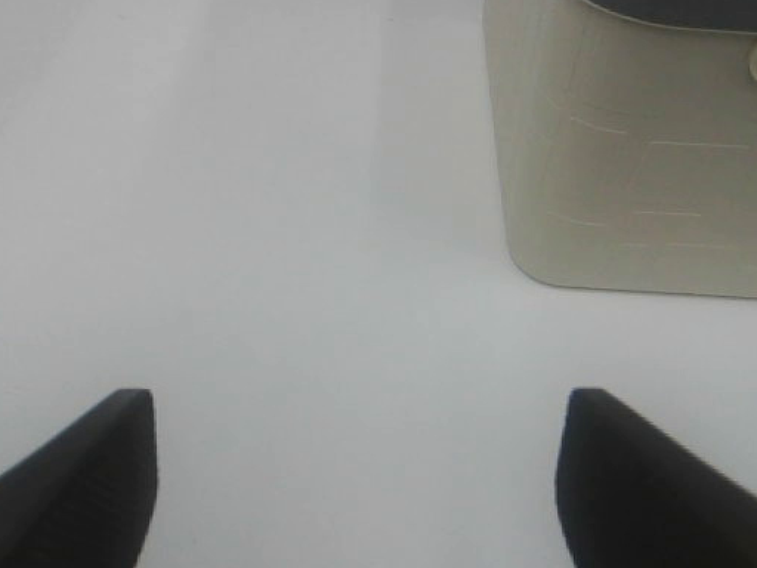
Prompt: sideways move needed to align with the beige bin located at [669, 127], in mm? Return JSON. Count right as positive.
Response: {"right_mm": 147}

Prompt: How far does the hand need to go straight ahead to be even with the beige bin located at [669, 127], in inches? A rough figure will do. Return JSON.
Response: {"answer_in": 9}

